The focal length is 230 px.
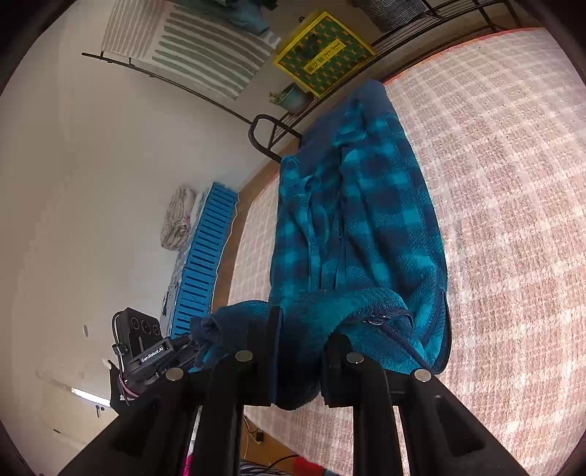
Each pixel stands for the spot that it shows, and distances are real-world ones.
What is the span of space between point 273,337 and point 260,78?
1.358 m

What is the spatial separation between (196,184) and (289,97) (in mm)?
1555

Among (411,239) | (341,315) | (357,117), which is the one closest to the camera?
(341,315)

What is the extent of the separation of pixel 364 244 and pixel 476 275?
11.5 cm

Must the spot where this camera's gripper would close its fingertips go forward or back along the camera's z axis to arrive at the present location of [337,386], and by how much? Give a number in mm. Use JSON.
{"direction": "back", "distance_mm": 61}

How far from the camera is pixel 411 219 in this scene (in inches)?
7.45

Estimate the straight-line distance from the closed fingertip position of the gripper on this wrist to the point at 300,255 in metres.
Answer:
0.195

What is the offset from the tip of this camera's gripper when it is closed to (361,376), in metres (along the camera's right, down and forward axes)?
(0.021, 0.005, -0.063)

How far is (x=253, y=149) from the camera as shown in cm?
167.4

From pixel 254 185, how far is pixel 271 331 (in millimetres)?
1909

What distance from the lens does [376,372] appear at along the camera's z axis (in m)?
0.066

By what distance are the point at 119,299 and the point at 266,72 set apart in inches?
99.85

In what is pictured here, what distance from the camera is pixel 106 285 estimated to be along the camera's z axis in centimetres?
181.8

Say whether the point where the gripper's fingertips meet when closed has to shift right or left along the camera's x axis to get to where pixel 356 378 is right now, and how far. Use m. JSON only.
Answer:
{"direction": "right", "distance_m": 0.020}

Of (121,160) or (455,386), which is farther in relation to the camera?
(121,160)

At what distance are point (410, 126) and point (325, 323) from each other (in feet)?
1.013

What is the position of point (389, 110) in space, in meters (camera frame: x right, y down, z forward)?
(0.133, -0.204, 0.255)

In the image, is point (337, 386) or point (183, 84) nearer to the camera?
point (337, 386)

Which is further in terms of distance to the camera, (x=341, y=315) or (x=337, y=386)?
(x=341, y=315)

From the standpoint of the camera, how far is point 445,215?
18.2 cm

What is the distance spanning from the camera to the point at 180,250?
7.664 feet

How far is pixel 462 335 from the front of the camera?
13.3 cm

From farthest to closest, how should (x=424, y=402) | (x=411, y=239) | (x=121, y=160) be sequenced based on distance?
(x=121, y=160) > (x=411, y=239) > (x=424, y=402)

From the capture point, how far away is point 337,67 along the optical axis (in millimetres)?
661

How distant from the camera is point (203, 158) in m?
1.764

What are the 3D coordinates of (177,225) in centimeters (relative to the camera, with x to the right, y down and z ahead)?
(-115.4, -27.6, 195.8)

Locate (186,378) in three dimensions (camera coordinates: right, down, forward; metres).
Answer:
(-0.039, 0.044, 0.064)
